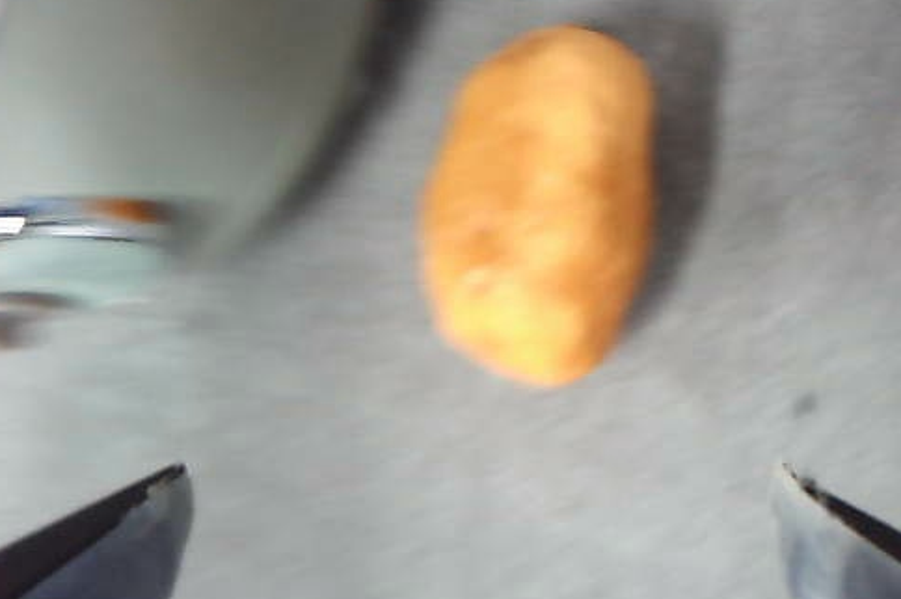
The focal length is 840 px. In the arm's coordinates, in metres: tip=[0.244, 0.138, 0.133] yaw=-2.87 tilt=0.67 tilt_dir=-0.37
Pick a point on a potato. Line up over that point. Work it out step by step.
Potato: pixel (540, 205)
Going straight down, the gripper lands at: (498, 488)
Error right in the image ≈ -0.033 m (as if seen from straight overhead; perspective puts the point's pixel right of the landing spot)
Error up in the image ≈ 0.057 m
Image right, in the arm's axes = (cos(yaw), sin(yaw)) = (cos(-2.87), sin(-2.87)) = (-0.963, -0.268)
Image up, in the arm's axes = (-sin(yaw), cos(yaw)) = (0.268, -0.963)
Move = error right × image right + error up × image up = -0.033 × (-0.963, -0.268) + 0.057 × (0.268, -0.963) = (0.047, -0.046) m
Goal = tip + move = (0.244, 0.138) + (0.047, -0.046) = (0.291, 0.092) m
Length of the move = √(0.047² + (-0.046)²) = 0.066 m
Lined up already (within 0.02 m)? 0.066 ≥ 0.02, so no
